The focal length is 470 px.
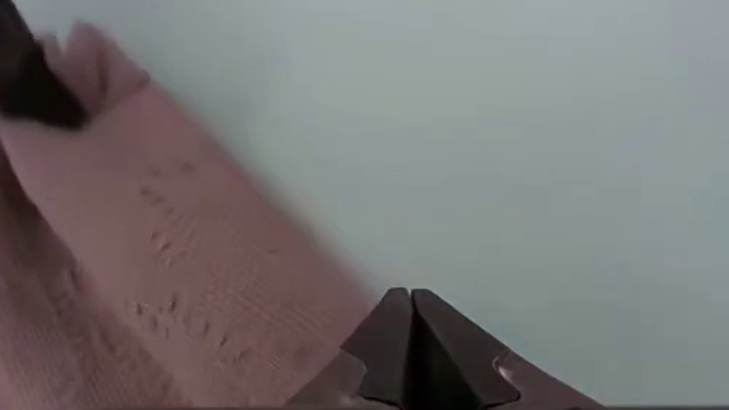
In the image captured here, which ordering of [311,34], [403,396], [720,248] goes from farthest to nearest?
[311,34]
[720,248]
[403,396]

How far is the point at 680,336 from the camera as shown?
0.161 m

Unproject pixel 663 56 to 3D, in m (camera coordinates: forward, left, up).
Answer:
(0.209, -0.131, 0.065)

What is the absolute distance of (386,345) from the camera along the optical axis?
0.247 ft

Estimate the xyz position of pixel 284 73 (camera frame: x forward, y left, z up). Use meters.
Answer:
(0.232, 0.039, 0.063)

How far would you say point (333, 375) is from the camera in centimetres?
6.5

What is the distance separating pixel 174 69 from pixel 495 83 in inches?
6.21

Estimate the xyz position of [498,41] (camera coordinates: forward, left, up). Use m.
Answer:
(0.224, -0.063, 0.076)

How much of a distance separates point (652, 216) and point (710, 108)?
5.7cm

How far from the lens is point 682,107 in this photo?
0.649 ft

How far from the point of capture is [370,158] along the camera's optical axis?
0.207 metres

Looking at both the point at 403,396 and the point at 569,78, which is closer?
the point at 403,396

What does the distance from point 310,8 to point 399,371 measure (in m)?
0.222

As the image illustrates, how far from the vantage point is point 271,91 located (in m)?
0.229

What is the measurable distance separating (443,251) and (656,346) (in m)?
0.081

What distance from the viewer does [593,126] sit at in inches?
7.86

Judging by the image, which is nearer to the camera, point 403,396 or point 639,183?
point 403,396

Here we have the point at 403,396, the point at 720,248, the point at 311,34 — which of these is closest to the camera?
the point at 403,396

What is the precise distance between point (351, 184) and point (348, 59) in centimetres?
6.7

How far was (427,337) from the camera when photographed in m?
0.083

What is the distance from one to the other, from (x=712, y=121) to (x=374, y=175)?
140 mm

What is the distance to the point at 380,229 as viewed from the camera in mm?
193

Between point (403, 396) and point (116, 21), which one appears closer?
point (403, 396)
